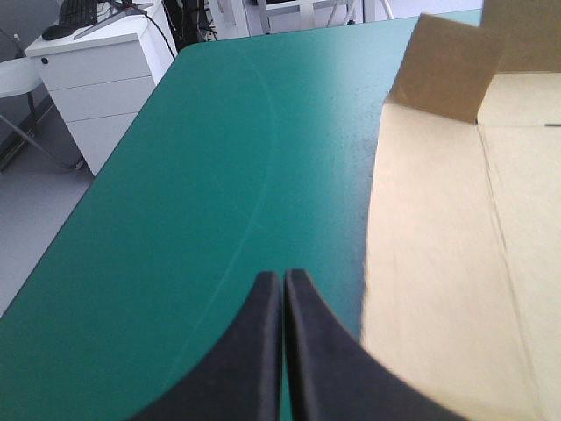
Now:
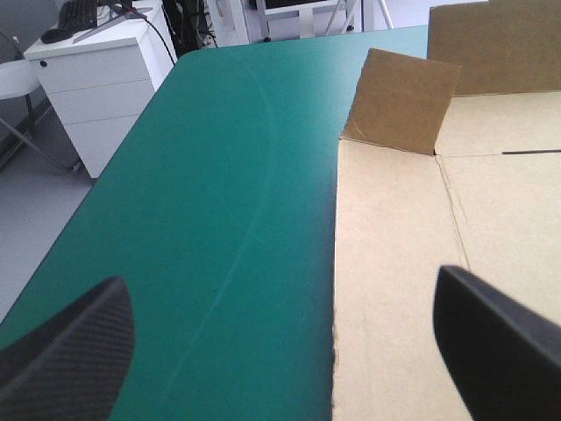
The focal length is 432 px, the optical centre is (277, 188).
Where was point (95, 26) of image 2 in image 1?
[95, 23]
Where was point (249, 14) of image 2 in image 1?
[250, 10]
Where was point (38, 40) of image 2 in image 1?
[39, 37]
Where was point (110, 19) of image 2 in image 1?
[110, 15]
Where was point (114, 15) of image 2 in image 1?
[114, 11]
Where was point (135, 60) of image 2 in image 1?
[136, 55]
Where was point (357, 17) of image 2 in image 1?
[358, 10]
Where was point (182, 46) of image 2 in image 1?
[183, 42]
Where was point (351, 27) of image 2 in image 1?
[351, 21]
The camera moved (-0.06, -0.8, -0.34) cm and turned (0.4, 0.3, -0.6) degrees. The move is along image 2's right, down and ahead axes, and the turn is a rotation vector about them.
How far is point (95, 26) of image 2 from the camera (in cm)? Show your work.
In image 1: (95, 23)
Lens distortion: small
With the camera's turn undone = (95, 23) rotated by (-0.4, -0.3, 0.6) degrees = (95, 24)
Shift in y = 24 - 26 = -2 px, too small to triangulate
Depth ≈ 160.8 cm
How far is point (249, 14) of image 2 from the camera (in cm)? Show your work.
In image 1: (250, 10)
Lens distortion: small
With the camera's turn undone = (250, 10) rotated by (-0.4, -0.3, 0.6) degrees = (250, 13)
Shift in x = 250 - 249 = 1 px, too small to triangulate
Depth ≈ 300.0 cm
